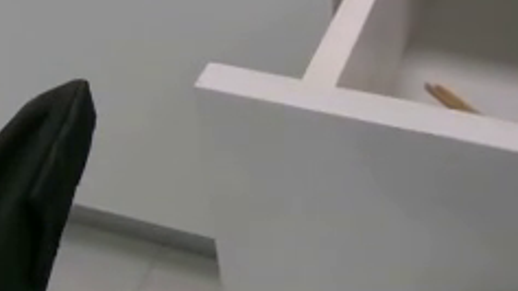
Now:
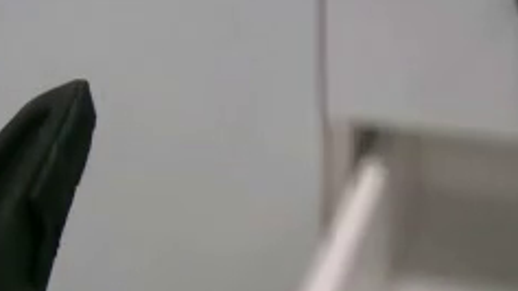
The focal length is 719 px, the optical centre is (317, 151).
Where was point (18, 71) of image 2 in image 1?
out of view
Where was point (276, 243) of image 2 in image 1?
[281, 12]
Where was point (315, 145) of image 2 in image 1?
out of view
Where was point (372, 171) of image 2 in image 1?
out of view
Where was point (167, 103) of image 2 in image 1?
out of view
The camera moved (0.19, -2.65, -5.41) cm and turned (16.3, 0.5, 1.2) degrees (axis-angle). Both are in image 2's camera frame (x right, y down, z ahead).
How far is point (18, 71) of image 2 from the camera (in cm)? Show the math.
Match in image 1: out of view, so can't triangulate
Depth ≈ 61.3 cm
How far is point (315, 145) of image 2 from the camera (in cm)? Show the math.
Match in image 1: out of view, so can't triangulate
Depth ≈ 56.6 cm
